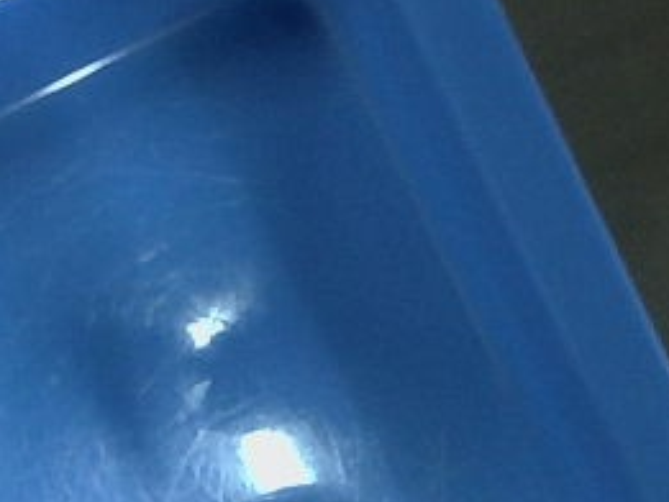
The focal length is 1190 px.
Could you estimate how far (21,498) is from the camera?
226mm

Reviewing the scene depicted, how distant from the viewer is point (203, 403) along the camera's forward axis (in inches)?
8.87

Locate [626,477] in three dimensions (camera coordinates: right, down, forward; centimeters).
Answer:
(5.0, 3.9, 20.4)

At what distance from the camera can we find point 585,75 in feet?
0.736

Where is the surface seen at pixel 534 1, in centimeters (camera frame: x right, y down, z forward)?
(3.7, -4.6, 22.3)

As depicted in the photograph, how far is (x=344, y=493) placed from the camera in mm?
227

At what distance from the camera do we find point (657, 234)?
8.94 inches

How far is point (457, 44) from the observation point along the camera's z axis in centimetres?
19.4

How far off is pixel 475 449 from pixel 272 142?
0.070 meters

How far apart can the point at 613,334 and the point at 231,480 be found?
7.8cm

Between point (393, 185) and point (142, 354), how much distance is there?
0.188ft

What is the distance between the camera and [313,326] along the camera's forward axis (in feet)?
0.736

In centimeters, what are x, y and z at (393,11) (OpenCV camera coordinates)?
(1.0, -3.9, 19.6)

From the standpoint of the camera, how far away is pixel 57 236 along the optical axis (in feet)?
0.730

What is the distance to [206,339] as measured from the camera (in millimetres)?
224

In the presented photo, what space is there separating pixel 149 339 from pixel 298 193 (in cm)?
3.9
